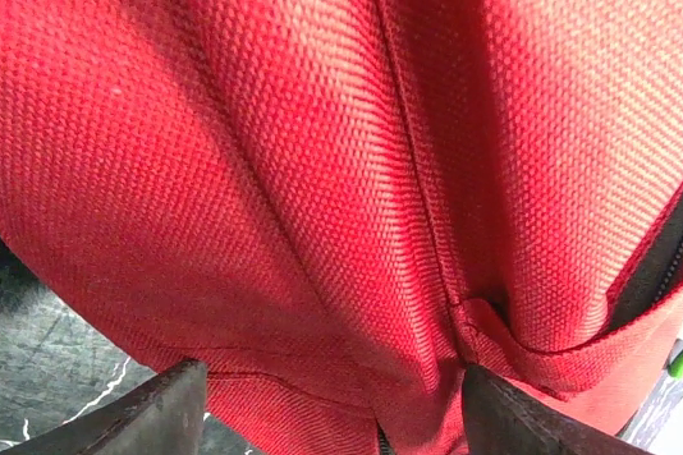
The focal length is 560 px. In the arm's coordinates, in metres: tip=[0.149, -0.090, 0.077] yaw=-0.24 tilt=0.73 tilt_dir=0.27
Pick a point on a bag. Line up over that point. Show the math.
Bag: pixel (347, 194)
Going straight down, the gripper lands at: (330, 375)
Offset right in the image ≈ -0.013 m (measured in the arm's xy plane; from this camera angle, the point appears right of the landing spot)
Offset up in the image ≈ 0.060 m
Image right, in the arm's axes = (cos(yaw), sin(yaw)) = (cos(-0.24), sin(-0.24)) = (0.971, -0.238)
Image up, in the arm's axes = (-sin(yaw), cos(yaw)) = (0.238, 0.971)
Move = offset right * image right + offset up * image up = -0.013 * (0.971, -0.238) + 0.060 * (0.238, 0.971) = (0.002, 0.061) m
Goal = tip + move = (0.149, -0.090) + (0.002, 0.061) = (0.151, -0.029) m
Length of the move = sqrt(0.002^2 + 0.061^2) = 0.061 m
Lined up before the move (within 0.02 m)? 0.061 >= 0.02, so no
